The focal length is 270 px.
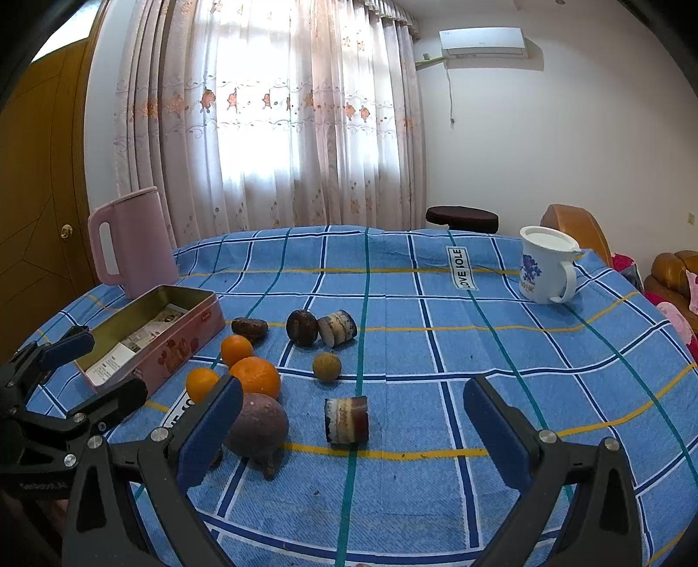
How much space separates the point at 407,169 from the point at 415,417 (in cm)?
228.2

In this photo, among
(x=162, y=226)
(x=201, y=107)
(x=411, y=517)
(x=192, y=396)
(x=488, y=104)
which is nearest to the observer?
(x=411, y=517)

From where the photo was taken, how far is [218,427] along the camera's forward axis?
8.2cm

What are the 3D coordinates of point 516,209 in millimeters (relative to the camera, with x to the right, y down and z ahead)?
(1474, -814, 1972)

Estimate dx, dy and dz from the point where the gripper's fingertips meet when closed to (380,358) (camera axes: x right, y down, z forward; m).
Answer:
(0.027, 0.021, 0.130)

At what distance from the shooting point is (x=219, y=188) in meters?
1.027

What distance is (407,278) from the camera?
41.4cm

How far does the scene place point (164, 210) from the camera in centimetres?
86.8

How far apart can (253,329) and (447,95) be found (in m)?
2.698

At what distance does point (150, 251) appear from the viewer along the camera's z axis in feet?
1.370

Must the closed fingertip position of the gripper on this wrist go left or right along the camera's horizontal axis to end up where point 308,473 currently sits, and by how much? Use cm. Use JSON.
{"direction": "left", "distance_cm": 3.1}

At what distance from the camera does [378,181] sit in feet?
6.408

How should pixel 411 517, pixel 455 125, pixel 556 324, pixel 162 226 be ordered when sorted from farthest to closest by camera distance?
pixel 455 125, pixel 162 226, pixel 556 324, pixel 411 517

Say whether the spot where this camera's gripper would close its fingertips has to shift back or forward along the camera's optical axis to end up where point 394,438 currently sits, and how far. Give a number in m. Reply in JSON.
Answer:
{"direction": "forward", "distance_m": 0.046}

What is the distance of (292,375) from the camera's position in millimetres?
243

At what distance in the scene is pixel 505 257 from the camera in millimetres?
408

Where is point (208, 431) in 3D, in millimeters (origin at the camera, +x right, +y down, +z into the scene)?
(-49, 45, 74)

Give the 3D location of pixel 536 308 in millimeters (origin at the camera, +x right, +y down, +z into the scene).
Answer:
(265, 11, 319)

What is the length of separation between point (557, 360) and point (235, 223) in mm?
1309

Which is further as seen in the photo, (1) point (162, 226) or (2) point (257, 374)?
(1) point (162, 226)

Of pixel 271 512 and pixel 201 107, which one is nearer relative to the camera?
pixel 271 512

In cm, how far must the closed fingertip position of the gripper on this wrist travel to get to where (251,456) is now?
9.9

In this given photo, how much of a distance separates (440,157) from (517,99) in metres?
0.998

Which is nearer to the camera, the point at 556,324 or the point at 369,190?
the point at 556,324

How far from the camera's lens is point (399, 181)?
2.036 m

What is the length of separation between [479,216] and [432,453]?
210.6cm

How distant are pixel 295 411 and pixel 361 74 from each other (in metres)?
2.116
